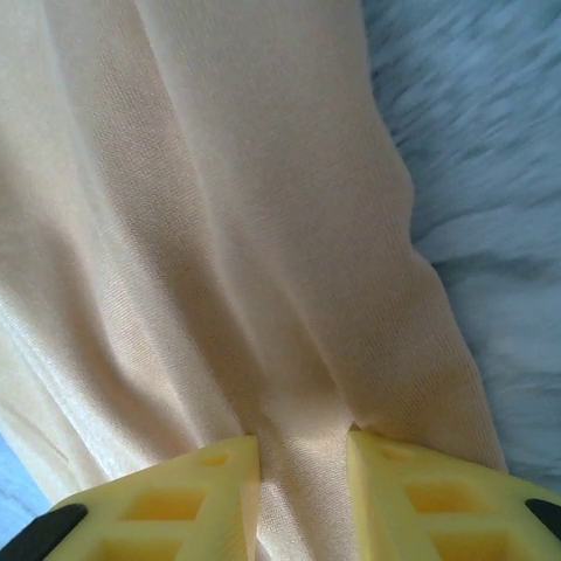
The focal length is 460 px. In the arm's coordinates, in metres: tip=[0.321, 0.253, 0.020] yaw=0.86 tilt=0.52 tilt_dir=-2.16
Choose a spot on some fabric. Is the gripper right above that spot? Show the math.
Fabric: pixel (219, 234)
Going straight down, the gripper lands at: (316, 439)
Gap right in the picture ≈ -0.020 m
Gap up in the picture ≈ 0.043 m
Picture right, in the arm's axes = (cos(yaw), sin(yaw)) = (cos(0.86), sin(0.86)) = (0.652, 0.758)
Picture up, in the arm's axes = (-sin(yaw), cos(yaw)) = (-0.758, 0.652)
Move = gap right × picture right + gap up × picture up = -0.020 × (0.652, 0.758) + 0.043 × (-0.758, 0.652) = (-0.046, 0.013) m
Goal = tip + move = (0.321, 0.253) + (-0.046, 0.013) = (0.275, 0.266) m
Distance to move = √((-0.046)² + 0.013²) = 0.048 m
Lined up (within 0.02 m)? 0.048 ≥ 0.02, so no
